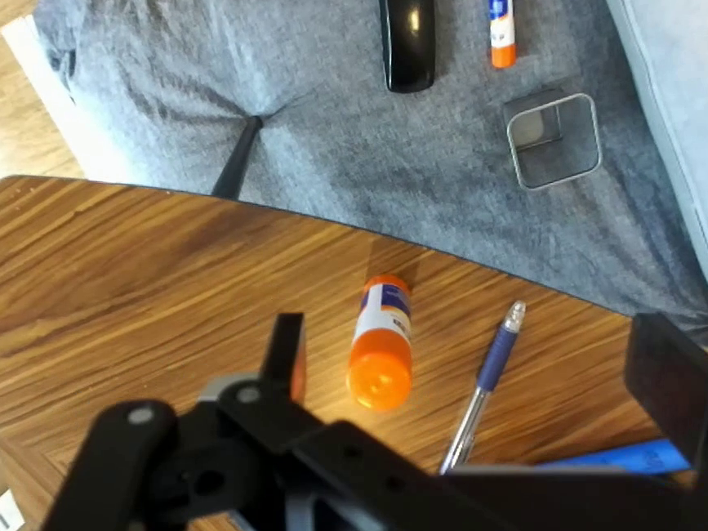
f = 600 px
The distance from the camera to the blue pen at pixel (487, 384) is 33.7cm.
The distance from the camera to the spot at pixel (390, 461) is 8.9cm.
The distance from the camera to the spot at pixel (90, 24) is 79.9cm.
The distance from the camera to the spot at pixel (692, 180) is 63.4cm.
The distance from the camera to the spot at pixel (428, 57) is 71.2cm.
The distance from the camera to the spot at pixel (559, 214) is 77.2cm.
